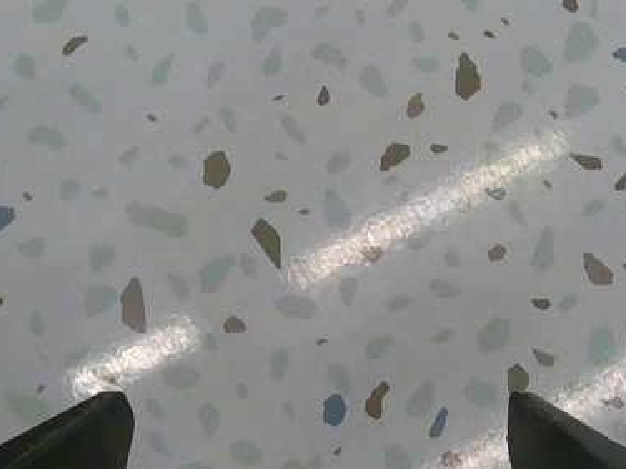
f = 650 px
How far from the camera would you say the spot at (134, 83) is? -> 0.343 meters
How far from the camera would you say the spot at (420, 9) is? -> 0.355 meters
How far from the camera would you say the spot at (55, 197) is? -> 0.333 meters
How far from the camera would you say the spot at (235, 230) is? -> 0.333 meters
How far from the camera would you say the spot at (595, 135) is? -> 0.347 meters
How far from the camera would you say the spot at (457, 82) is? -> 0.349 meters
